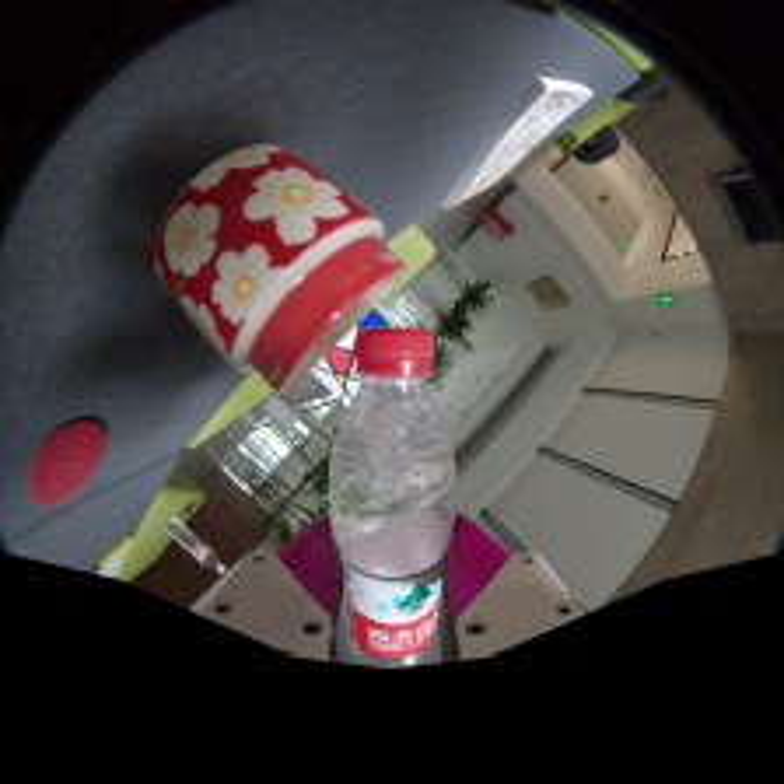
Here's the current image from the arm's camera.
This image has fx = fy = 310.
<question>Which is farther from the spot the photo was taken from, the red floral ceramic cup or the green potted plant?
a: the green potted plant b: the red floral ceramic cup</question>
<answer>a</answer>
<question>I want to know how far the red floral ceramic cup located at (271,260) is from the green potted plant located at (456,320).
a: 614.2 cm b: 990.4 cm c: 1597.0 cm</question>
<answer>a</answer>
